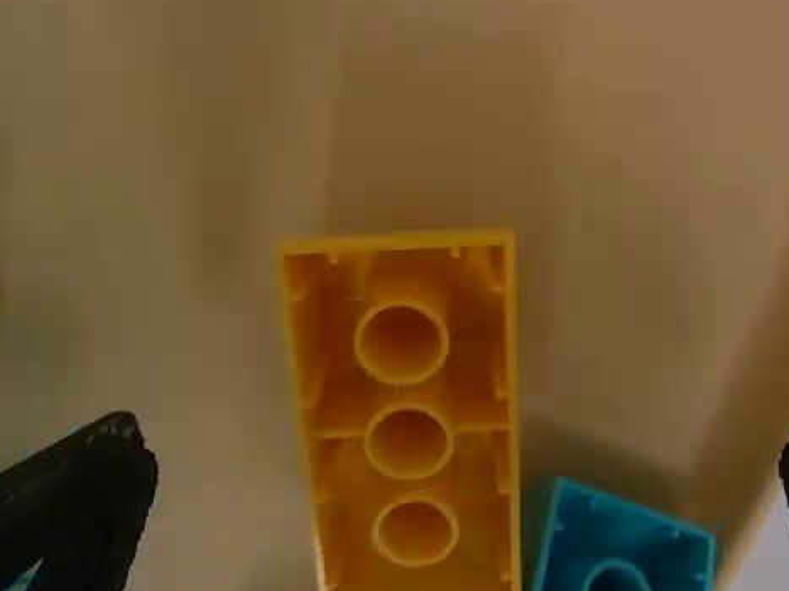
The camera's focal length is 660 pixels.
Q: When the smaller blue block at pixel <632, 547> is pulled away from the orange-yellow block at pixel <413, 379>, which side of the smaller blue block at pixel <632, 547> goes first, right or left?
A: right
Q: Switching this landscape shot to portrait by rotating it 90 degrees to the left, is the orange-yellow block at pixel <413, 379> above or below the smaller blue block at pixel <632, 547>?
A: below
